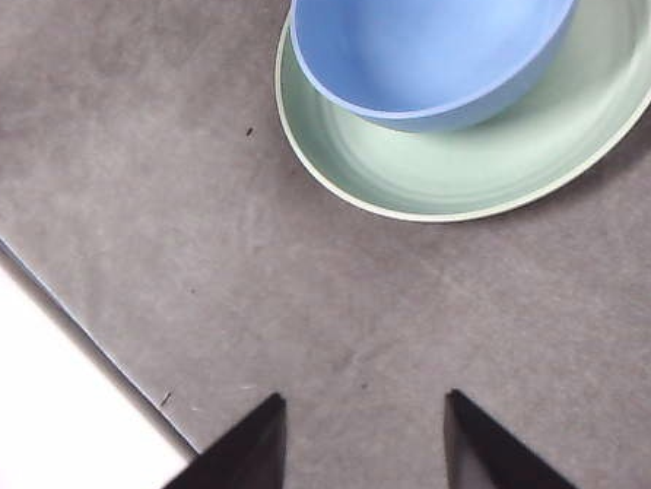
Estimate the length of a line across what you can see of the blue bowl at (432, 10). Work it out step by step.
True span ≈ 12.9 cm
Edge pixels: (292, 19), (568, 19)
Span in pixels = 568 - 292 = 276 px
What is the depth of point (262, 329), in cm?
34.6
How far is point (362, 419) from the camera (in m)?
0.310
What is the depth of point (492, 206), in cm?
29.9
